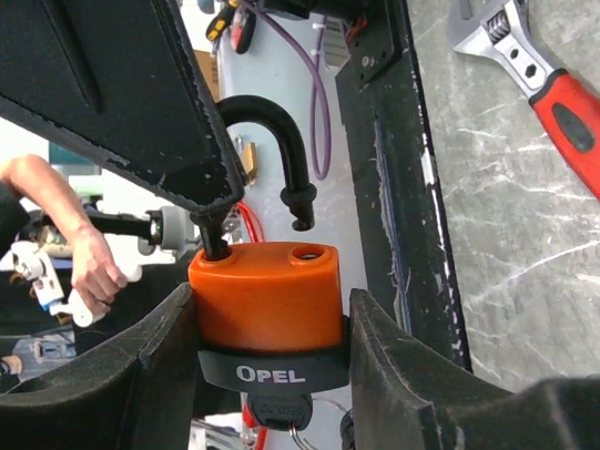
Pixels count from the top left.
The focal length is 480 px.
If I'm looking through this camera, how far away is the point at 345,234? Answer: Estimated at 549 millimeters.
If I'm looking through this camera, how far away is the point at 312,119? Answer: Estimated at 624 millimeters.
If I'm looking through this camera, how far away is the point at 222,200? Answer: Estimated at 113 millimeters.
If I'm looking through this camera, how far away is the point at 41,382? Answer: Estimated at 76 millimeters.
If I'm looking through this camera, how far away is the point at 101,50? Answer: Estimated at 102 millimeters.
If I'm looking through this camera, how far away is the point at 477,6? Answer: Estimated at 384 millimeters.
